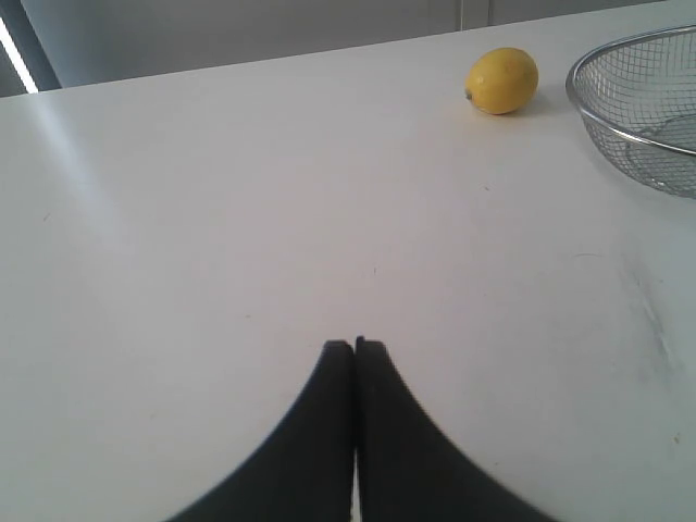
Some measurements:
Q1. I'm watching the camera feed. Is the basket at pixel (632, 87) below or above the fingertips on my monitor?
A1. above

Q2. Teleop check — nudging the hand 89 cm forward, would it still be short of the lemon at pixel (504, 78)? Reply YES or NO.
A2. NO

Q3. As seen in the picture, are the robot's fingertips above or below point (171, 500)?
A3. above

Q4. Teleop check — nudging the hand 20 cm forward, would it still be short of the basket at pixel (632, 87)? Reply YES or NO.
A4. YES

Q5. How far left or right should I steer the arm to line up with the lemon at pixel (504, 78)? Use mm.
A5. right by 133 mm

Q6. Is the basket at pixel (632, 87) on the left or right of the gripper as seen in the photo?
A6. right

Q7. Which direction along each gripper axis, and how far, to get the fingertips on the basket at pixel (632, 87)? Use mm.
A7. right by 229 mm, up by 32 mm, forward by 351 mm

